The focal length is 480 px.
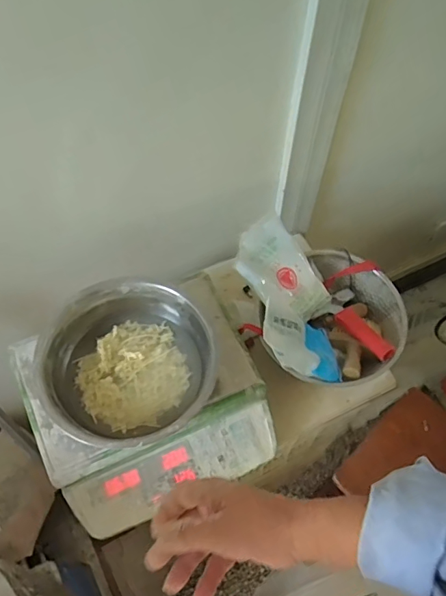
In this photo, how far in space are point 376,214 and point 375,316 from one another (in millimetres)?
944

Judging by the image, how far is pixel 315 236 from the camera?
1.822 m

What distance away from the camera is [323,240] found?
1808 millimetres

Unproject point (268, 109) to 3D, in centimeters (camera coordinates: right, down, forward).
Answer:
(6.7, -26.6, 72.8)

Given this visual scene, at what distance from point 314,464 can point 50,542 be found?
71.6 cm

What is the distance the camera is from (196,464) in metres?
0.693

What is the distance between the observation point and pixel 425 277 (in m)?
1.694

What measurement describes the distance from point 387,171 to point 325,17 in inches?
43.36

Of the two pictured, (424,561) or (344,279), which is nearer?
(424,561)

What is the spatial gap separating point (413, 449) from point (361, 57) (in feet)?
3.873

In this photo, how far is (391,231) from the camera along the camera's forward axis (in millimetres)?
1698

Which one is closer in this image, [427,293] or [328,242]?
[427,293]

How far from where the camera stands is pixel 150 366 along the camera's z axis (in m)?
0.704

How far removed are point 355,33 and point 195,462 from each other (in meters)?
0.620

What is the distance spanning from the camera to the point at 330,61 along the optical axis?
66.5 centimetres

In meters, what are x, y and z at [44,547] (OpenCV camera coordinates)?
(-0.420, 0.587, 1.071)

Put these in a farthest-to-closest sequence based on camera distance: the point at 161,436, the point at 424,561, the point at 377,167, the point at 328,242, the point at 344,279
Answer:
the point at 328,242 → the point at 377,167 → the point at 344,279 → the point at 161,436 → the point at 424,561

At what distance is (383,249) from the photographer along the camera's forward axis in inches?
68.03

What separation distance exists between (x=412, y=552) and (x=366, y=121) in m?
1.491

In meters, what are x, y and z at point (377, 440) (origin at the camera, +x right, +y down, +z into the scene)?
(0.303, 0.279, 0.887)

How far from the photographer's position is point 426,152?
4.939 feet

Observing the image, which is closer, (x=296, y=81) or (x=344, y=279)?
(x=296, y=81)

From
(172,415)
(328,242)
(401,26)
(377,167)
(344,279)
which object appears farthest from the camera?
(328,242)
